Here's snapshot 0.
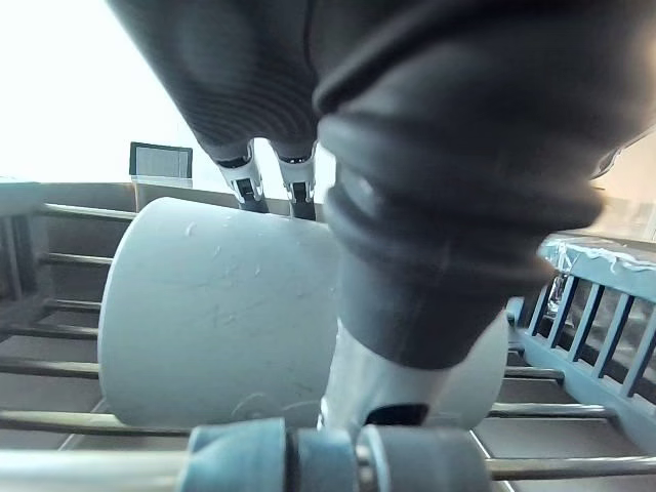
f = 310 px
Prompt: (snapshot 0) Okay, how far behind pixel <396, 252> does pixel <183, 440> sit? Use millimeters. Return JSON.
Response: {"result_mm": 74}

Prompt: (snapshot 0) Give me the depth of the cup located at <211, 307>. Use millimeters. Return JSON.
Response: {"result_mm": 95}

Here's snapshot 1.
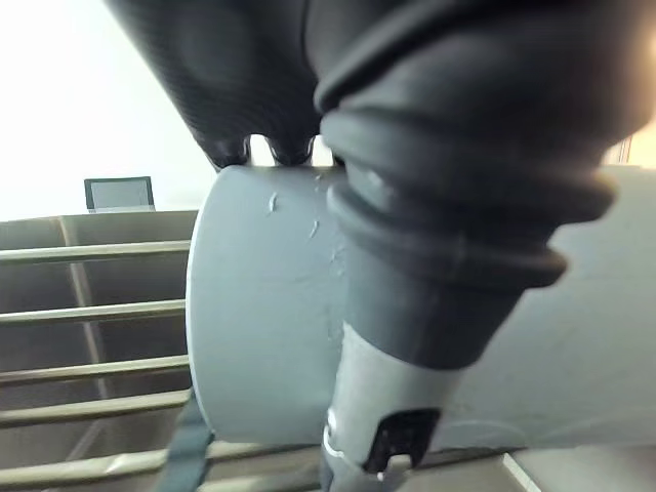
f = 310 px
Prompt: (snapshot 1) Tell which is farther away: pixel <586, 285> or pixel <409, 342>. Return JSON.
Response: {"result": "pixel <586, 285>"}

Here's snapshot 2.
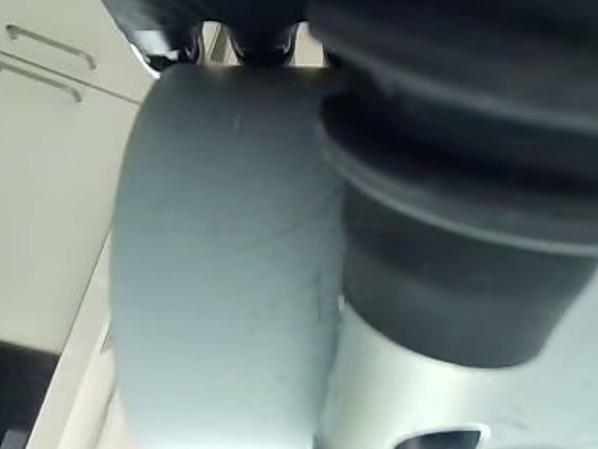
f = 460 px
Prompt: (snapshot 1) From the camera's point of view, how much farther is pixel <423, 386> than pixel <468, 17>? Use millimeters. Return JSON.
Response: {"result_mm": 27}

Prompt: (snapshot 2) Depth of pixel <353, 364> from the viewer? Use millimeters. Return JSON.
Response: {"result_mm": 71}

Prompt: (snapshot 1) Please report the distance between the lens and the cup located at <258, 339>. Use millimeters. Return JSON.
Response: {"result_mm": 86}

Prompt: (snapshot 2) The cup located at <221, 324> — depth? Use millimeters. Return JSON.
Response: {"result_mm": 89}

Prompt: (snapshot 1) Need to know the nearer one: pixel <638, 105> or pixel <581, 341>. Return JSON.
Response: {"result": "pixel <638, 105>"}

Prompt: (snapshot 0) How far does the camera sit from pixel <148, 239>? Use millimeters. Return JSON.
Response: {"result_mm": 99}

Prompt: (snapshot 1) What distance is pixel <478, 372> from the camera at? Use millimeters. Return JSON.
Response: {"result_mm": 84}

